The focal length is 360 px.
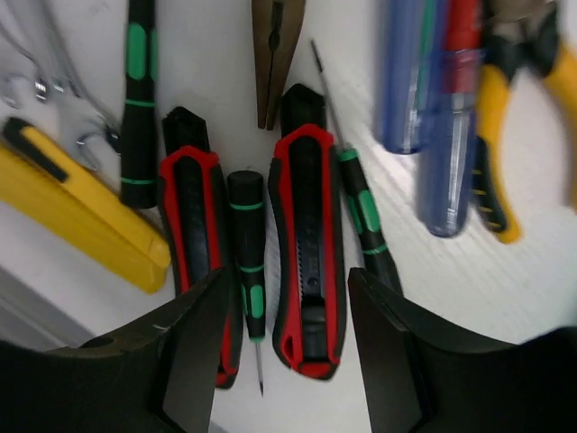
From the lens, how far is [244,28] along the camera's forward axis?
150mm

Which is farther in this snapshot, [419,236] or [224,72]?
[419,236]

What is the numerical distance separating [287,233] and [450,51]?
0.103m

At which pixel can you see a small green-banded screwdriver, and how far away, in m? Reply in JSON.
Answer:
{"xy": [246, 262], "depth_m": 0.178}

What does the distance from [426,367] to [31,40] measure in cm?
19.7

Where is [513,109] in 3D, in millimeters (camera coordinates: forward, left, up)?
(157, -99, 49)

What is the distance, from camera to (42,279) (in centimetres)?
20.2

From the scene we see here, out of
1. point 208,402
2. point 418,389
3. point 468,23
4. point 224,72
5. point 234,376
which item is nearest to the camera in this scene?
point 418,389

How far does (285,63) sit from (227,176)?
2.34 inches

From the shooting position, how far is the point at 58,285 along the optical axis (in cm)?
20.3

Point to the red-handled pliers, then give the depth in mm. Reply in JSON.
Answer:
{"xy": [306, 253], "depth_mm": 171}

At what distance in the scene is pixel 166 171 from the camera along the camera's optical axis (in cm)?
16.2

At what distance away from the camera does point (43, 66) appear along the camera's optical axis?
15.8 centimetres

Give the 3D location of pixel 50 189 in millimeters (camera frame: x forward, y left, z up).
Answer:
(173, 119, 14)

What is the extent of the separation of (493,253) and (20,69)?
245mm

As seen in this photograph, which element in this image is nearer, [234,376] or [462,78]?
[462,78]

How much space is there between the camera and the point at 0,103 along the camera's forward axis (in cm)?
16.6

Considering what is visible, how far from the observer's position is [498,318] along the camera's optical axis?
19.9cm

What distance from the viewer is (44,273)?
0.659 ft
